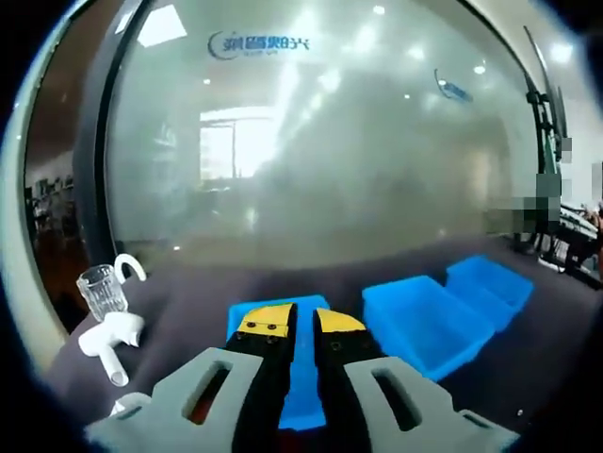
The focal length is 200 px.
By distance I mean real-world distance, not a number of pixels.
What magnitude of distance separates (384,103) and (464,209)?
467 mm

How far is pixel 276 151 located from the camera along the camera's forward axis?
38.9 cm

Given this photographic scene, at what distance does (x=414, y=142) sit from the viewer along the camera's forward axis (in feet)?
1.465

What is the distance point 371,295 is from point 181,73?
0.585m

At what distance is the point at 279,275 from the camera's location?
429 millimetres

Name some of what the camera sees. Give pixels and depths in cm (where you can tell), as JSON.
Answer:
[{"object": "dark purple-grey table", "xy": [188, 310], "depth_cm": 27.4}, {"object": "clear ribbed glass cup", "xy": [102, 289]}, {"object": "white plastic fitting", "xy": [110, 337]}]

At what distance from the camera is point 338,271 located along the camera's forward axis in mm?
438

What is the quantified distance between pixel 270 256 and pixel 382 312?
281mm

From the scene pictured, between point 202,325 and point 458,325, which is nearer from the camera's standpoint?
point 458,325

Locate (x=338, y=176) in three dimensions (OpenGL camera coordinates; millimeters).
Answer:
(69, 95, -427)

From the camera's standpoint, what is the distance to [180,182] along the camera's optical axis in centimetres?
35.9

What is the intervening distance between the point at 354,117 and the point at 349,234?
27.3 centimetres

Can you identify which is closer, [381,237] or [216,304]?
[216,304]

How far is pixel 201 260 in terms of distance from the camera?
406mm

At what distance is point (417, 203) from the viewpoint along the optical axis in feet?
1.610

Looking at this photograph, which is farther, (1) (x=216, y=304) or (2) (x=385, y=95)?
(2) (x=385, y=95)

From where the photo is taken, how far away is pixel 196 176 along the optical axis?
365mm

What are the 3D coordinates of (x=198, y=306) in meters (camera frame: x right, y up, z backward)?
(-0.192, -0.152, -0.291)
